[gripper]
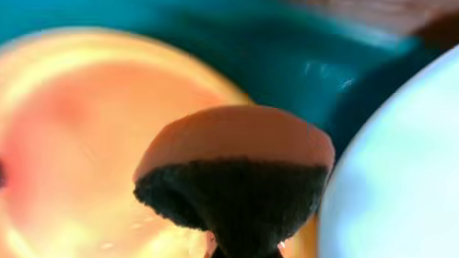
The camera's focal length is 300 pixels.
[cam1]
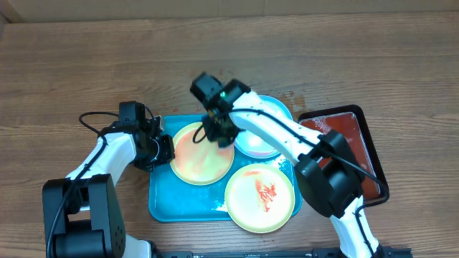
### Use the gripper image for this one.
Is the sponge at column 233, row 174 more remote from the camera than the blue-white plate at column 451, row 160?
no

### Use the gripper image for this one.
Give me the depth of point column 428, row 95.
107 mm

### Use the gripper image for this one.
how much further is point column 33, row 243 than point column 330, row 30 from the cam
57 mm

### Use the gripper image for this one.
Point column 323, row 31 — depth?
114 mm

